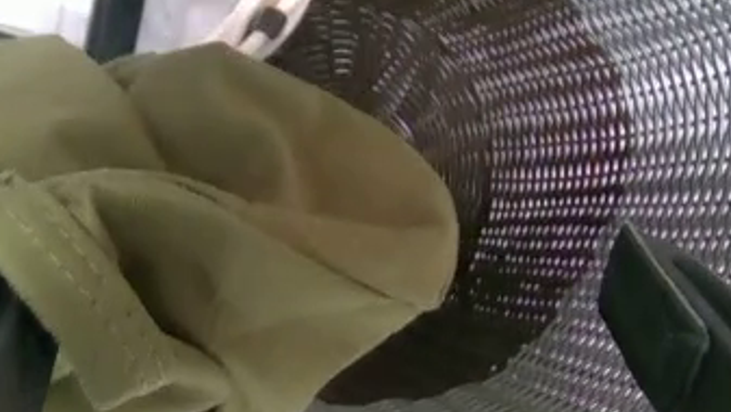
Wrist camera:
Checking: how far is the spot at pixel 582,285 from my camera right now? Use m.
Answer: About 0.556 meters from the camera.
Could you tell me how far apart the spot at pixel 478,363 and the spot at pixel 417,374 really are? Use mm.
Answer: Best guess: 47 millimeters.
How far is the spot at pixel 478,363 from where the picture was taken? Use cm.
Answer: Somewhere near 53.9 centimeters.
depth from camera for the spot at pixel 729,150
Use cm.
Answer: Close to 52.0 centimeters.
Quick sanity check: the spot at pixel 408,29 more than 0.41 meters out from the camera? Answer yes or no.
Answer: yes
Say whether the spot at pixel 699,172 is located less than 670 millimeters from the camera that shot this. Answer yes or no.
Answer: yes
